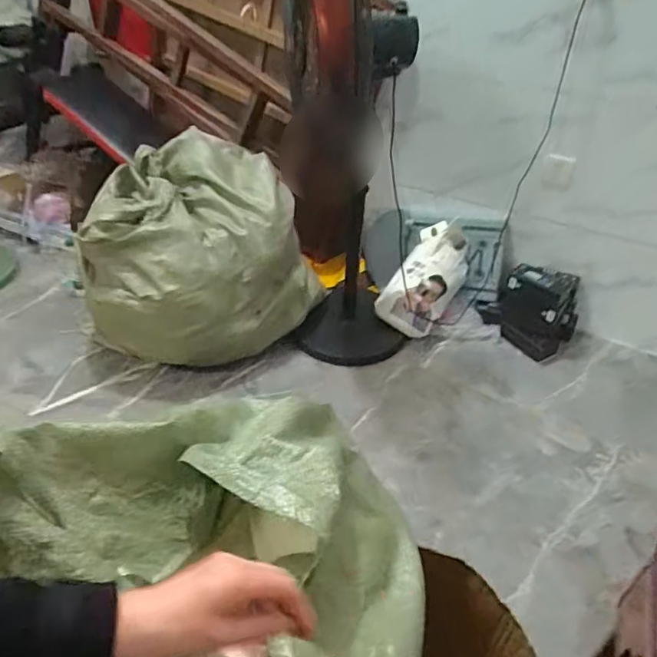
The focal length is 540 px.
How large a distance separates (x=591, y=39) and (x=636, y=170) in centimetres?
42.9

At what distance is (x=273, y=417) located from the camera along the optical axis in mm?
728

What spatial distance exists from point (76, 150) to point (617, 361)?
86.88 inches

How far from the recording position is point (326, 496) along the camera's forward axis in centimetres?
56.7

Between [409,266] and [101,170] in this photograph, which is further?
[101,170]

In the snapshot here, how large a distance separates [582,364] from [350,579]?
146.4cm

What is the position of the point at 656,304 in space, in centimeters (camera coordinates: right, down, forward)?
(112.0, -8.3, 182.8)

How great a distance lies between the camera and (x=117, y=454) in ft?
1.98

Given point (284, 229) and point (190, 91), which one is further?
point (190, 91)

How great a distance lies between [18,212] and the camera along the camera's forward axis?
2263mm

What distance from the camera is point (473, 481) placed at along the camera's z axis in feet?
4.76

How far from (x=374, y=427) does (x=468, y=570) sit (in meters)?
0.74

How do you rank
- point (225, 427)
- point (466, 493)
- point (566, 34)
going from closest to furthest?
point (225, 427), point (466, 493), point (566, 34)

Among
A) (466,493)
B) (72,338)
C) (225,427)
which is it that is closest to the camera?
(225,427)

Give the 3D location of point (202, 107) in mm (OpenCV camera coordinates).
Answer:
(-502, -878, 2131)

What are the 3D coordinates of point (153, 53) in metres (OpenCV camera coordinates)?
(-0.683, -1.071, 2.086)

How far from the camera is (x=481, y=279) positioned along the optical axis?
1.90 meters

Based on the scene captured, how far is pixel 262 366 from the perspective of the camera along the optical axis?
172.8 centimetres

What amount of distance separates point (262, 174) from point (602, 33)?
104.6 centimetres

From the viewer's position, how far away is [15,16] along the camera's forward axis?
2300 millimetres

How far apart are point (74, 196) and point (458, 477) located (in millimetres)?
1806

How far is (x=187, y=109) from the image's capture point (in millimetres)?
2178

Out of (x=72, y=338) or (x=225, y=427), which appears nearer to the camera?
(x=225, y=427)
